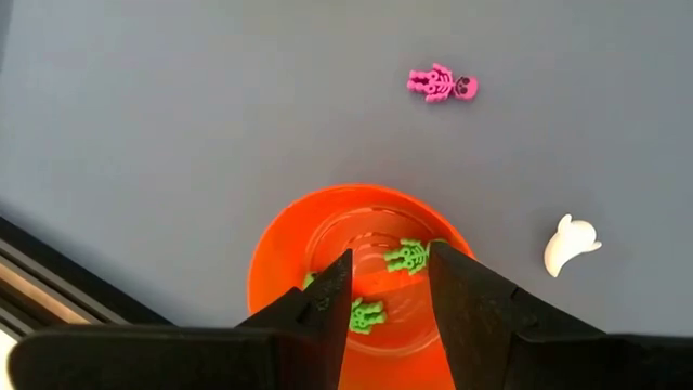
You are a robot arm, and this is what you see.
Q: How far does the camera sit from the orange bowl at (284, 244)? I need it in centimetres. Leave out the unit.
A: 18.8
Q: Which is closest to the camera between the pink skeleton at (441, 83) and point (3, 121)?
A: pink skeleton at (441, 83)
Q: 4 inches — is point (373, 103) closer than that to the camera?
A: no
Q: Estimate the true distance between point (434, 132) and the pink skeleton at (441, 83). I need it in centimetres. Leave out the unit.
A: 2.6
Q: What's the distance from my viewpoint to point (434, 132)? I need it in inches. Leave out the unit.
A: 7.5
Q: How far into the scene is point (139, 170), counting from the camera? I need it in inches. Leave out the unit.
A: 9.6
